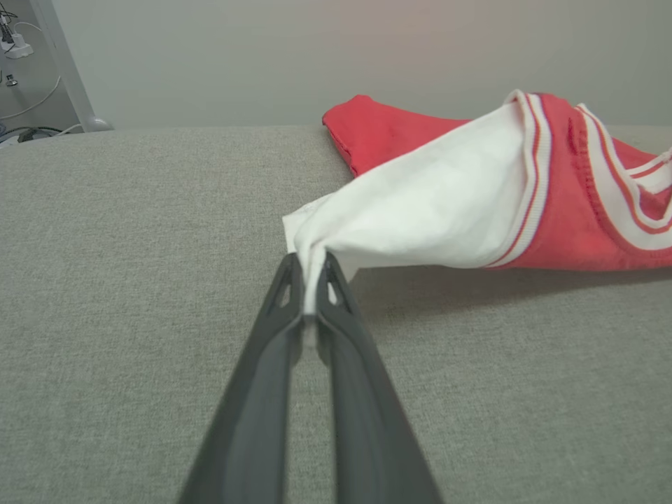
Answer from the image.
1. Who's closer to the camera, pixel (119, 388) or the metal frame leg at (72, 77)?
Looks like pixel (119, 388).
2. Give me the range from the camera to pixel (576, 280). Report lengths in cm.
Around 24 centimeters.
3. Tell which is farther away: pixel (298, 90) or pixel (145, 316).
The farther one is pixel (298, 90).
